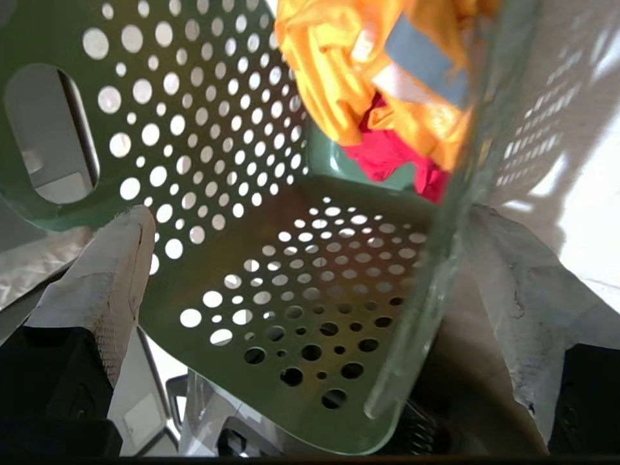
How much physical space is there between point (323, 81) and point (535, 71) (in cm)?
22.1

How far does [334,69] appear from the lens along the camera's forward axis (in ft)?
1.153

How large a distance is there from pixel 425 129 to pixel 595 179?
205mm

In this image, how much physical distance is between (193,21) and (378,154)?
231mm

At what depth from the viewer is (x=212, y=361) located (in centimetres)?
33.8

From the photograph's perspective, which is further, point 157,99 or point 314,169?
point 314,169

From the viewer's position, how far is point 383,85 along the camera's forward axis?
0.295m

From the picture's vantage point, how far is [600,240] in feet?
1.477

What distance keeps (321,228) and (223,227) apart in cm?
11.8

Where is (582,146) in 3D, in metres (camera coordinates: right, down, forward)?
(0.266, -0.085, 0.432)

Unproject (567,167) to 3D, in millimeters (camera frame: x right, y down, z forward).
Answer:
(259, -66, 445)

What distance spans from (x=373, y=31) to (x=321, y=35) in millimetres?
49

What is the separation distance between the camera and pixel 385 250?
47.4cm

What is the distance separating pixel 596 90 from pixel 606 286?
7.87 inches

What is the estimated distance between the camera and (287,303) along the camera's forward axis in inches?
15.62

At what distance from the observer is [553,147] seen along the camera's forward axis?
0.445 m

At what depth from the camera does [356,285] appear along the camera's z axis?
0.424 meters

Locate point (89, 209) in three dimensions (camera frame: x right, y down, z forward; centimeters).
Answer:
(-16.7, -1.7, 30.2)

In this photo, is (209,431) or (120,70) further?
(209,431)

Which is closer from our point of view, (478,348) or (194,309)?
(194,309)

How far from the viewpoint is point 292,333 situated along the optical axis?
1.205 feet
